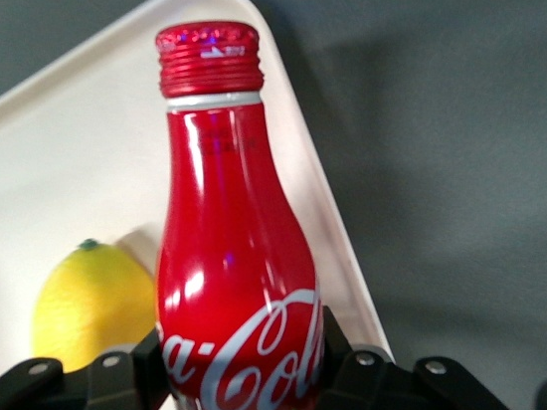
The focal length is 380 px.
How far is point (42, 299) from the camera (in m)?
0.16
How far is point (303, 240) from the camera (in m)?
0.12
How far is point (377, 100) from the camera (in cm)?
15.1
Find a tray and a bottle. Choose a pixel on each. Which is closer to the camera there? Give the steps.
Tray: pixel (59, 164), depth ≈ 20.9 cm
Bottle: pixel (240, 318), depth ≈ 10.2 cm
Compare the depths: 10.2 < 20.9
Closer to the camera: bottle
